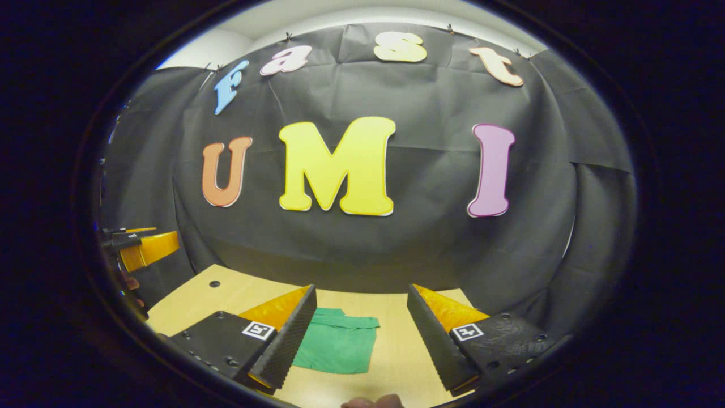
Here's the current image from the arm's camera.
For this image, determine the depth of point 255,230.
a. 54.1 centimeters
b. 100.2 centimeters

a

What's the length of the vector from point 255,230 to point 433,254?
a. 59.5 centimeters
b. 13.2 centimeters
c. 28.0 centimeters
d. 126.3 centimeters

a

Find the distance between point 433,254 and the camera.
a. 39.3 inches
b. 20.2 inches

b

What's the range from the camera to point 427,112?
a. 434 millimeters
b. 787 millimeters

a

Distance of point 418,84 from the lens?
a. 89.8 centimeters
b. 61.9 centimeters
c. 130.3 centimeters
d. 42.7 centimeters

d

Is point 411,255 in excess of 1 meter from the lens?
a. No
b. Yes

a

